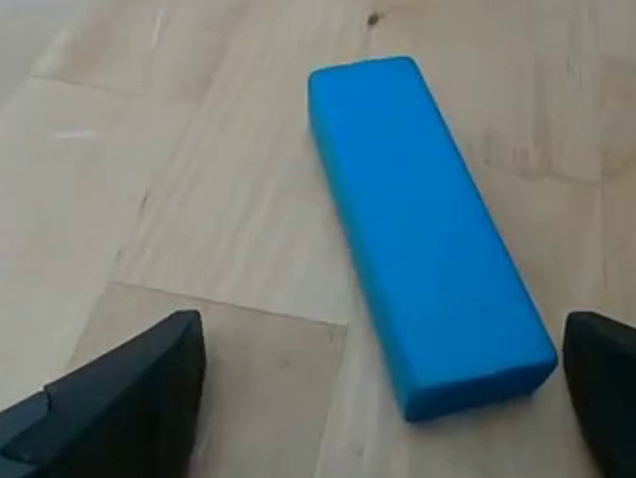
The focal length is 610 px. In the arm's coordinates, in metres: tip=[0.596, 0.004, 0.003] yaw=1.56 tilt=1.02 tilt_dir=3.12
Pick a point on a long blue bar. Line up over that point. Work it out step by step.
Long blue bar: at (427, 237)
Spot straight below the gripper: (378, 351)
Gap right in the image ≈ 0.008 m
Gap up in the image ≈ 0.015 m
Image right, in the arm's axes = (cos(yaw), sin(yaw)) = (cos(1.56), sin(1.56)) = (0.011, 1.000)
Image up, in the arm's axes = (-sin(yaw), cos(yaw)) = (-1.000, 0.011)
Move = gap right × image right + gap up × image up = 0.008 × (0.011, 1.000) + 0.015 × (-1.000, 0.011) = (-0.015, 0.008) m
Target = tip + move = (0.596, 0.004) + (-0.015, 0.008) = (0.581, 0.012) m
Distance to move = √((-0.015)² + 0.008²) = 0.017 m
Lined up already (within 0.02 m)? 0.017 < 0.02, so yes
